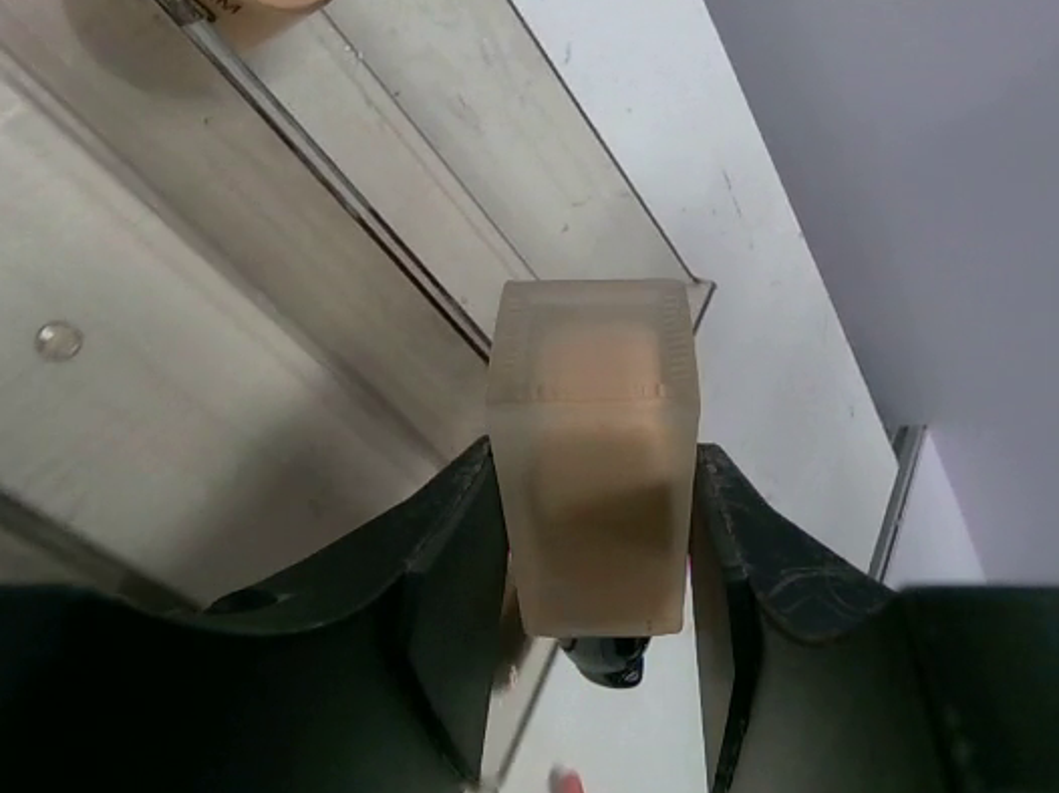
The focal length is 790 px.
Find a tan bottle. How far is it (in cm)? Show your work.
Location: (594, 461)
Edge pixels: (494, 459), (695, 459)
Apparent size = 695 - 494 = 201 px
Physical size ~ 3.2 cm
Depth = focal length * physical size / apparent size = 790 * 3.2 / 201 = 12.6 cm
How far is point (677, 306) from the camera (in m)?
0.132
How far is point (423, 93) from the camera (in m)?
0.254
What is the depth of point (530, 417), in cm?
11.9
